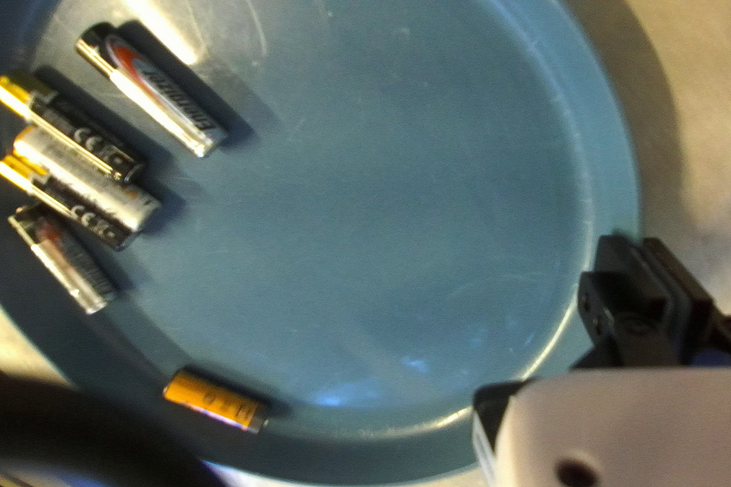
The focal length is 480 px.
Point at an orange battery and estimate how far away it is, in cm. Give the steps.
Location: (215, 400)
Edge pixels: (169, 382), (262, 419)
Size in pixels = sqrt((262 - 169)^2 + (419 - 382)^2) = 100 px
Actual size: about 4.7 cm
Distance = focal length * actual size / size in pixels = 480 * 4.7 / 100 = 22.6 cm
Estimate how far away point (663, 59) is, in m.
0.147
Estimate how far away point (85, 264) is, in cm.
20.3
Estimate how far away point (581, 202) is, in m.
0.168
